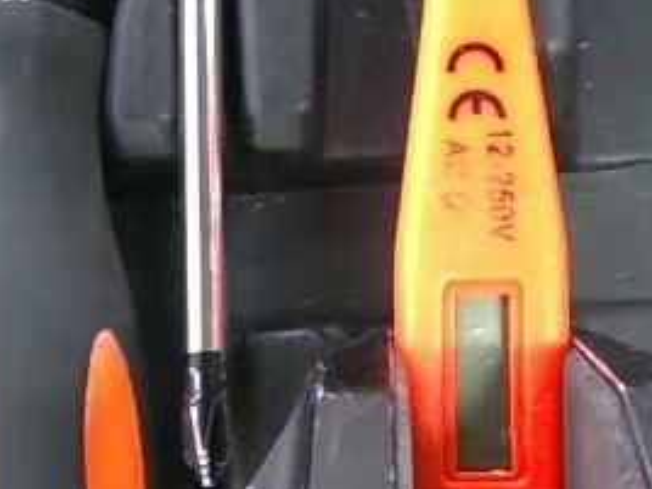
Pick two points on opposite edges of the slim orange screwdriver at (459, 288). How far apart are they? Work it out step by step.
True span ≈ 1.6 cm
Endpoints: (397, 290), (568, 287)
Apparent span = √((568 − 397)² + (290 − 287)²) = 171 px
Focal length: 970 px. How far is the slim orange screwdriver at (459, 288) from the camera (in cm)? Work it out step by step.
Depth = focal length × true span / apparent span = 970 × 1.6 / 171 = 9.1 cm
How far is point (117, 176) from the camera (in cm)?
11.4
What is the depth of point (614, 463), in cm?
7.5
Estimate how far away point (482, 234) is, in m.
0.092
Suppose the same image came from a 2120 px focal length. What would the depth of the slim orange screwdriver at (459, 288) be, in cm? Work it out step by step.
Depth = focal length × true span / apparent span = 2120 × 1.6 / 171 = 19.8 cm
